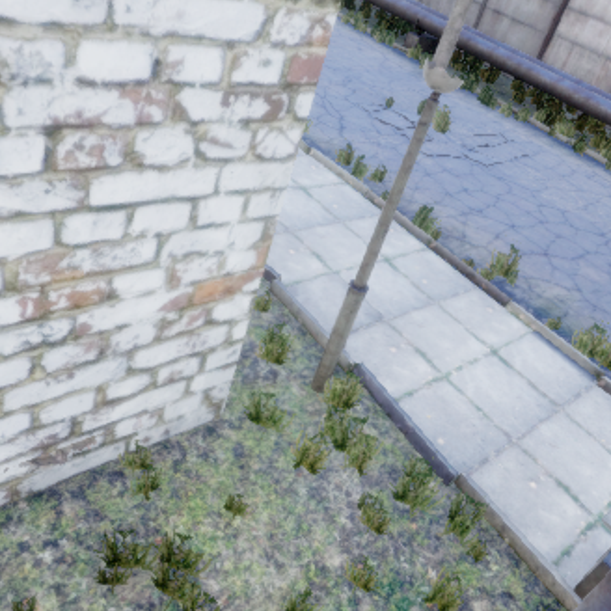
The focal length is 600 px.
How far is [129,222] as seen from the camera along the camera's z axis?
3451 mm

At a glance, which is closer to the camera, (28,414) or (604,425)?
(28,414)

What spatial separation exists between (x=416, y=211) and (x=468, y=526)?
5886mm

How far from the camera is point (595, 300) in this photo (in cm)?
919

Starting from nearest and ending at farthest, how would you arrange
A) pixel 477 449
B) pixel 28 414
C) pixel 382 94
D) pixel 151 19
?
1. pixel 151 19
2. pixel 28 414
3. pixel 477 449
4. pixel 382 94

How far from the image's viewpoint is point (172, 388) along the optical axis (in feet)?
15.6

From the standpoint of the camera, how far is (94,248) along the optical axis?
3420 millimetres

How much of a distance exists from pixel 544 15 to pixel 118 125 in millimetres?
20280

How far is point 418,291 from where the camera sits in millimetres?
8035

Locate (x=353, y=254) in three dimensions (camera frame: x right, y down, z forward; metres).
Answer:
(0.68, -0.75, 8.32)

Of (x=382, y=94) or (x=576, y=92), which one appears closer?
(x=382, y=94)

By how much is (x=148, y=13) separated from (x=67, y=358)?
2.19 meters

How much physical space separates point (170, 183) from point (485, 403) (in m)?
4.59

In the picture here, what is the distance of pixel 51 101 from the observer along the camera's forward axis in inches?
107

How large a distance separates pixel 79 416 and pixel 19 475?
57 cm

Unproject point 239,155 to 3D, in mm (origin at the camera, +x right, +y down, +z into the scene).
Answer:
(-406, -939, 3626)

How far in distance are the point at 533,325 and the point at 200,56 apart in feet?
20.9

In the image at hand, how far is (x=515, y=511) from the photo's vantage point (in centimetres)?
560

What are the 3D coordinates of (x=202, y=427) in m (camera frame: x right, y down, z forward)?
(-0.90, 1.04, 5.39)

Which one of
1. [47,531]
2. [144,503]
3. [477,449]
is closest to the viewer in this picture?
[47,531]

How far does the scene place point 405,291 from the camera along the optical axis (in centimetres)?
795

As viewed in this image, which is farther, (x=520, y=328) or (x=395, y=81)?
(x=395, y=81)

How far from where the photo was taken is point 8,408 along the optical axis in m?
3.83
